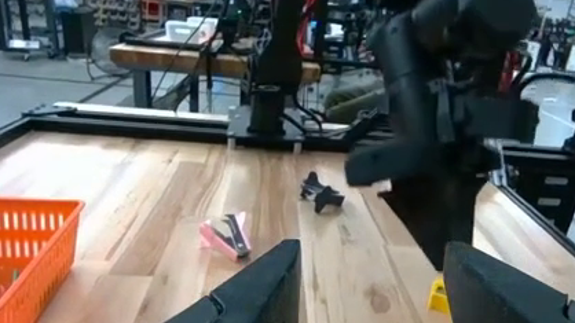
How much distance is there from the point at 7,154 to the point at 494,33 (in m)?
0.636

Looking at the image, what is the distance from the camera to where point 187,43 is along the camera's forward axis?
72.65 inches

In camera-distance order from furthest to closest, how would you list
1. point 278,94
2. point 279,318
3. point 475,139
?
1. point 278,94
2. point 475,139
3. point 279,318

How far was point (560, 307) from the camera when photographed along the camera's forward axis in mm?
65

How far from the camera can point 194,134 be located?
0.761 m

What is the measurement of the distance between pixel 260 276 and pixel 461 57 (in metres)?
0.280

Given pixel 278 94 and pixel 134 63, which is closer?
pixel 278 94

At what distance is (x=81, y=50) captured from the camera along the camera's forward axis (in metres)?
4.680

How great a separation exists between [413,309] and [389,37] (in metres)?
0.231

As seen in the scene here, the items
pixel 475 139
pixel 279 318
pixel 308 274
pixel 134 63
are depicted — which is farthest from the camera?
pixel 134 63

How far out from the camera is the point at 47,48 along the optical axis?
4755 millimetres

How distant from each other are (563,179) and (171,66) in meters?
1.373

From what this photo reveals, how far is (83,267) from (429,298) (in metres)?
0.310

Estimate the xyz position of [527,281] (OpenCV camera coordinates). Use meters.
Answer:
(0.044, 0.022, 0.075)

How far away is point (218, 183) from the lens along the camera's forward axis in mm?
606

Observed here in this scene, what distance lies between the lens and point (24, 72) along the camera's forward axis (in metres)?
4.330

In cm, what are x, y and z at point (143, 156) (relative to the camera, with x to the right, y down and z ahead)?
(-20.8, -0.7, 68.0)

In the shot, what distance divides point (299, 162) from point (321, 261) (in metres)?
0.285

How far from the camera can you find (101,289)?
0.381 meters

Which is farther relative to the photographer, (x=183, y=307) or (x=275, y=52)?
(x=275, y=52)

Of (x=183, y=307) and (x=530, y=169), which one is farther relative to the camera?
(x=530, y=169)

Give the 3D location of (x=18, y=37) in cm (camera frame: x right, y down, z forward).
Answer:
(-265.4, -122.1, 482.0)

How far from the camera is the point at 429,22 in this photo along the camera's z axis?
317 mm
